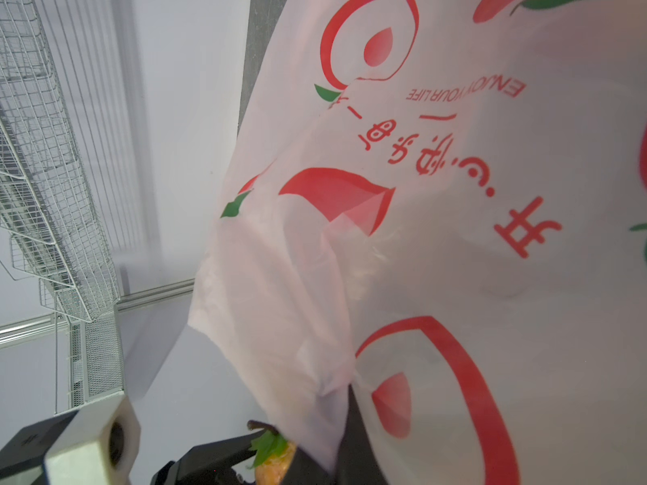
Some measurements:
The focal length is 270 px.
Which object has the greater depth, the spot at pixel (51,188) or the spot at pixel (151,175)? Comparing how far the spot at pixel (51,188) and the spot at pixel (151,175) are from the camera, the farther is the spot at pixel (151,175).
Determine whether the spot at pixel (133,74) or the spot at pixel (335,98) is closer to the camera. Of the spot at pixel (335,98) and the spot at pixel (133,74), the one nearer the lens is the spot at pixel (335,98).
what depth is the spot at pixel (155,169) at From the lens, the spot at pixel (155,169) is about 59.7 cm away.
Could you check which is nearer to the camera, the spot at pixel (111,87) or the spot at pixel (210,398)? The spot at pixel (111,87) and the spot at pixel (210,398) differ in depth, and the closer of them is the spot at pixel (111,87).
